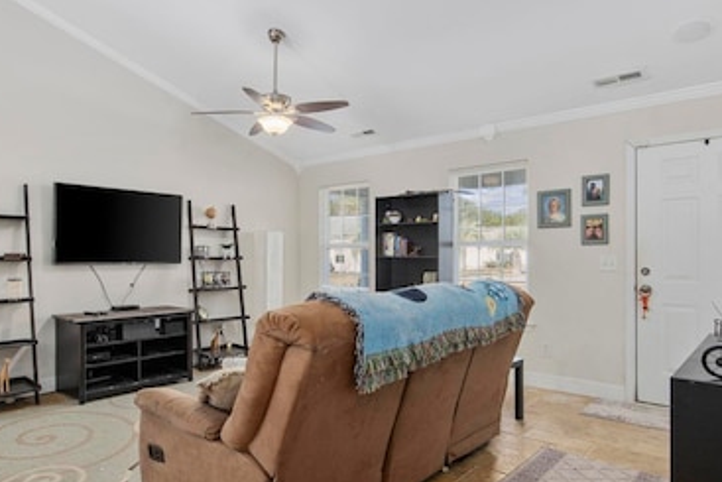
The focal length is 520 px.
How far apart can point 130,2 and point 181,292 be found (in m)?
2.85

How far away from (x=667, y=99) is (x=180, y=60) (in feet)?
13.9

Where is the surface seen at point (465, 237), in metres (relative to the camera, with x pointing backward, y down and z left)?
(-5.58, -0.03, -1.05)

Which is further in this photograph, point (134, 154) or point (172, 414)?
point (134, 154)

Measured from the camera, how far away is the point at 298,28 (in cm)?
410

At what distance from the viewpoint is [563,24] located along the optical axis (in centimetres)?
369

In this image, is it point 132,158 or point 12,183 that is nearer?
point 12,183

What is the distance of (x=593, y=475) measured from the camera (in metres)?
2.98

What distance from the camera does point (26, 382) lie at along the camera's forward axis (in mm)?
4150

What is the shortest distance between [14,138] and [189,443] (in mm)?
3697

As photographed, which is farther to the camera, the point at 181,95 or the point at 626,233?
the point at 181,95

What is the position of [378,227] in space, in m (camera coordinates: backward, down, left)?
(-6.06, -0.15, -0.17)

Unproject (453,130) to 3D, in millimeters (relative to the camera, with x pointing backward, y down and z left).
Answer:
(-5512, -1116, -913)

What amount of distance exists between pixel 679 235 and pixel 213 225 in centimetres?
447

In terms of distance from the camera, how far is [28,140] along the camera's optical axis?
14.4 feet

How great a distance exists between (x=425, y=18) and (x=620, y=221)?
2.33 meters

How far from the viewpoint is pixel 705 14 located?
3.45 meters

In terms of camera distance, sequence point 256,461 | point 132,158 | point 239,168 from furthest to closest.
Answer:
point 239,168, point 132,158, point 256,461

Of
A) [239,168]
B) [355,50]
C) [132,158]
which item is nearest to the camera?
[355,50]

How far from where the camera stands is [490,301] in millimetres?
2780

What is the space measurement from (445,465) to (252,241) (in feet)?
13.1

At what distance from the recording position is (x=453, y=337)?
2407mm

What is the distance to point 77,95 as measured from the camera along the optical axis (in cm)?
472
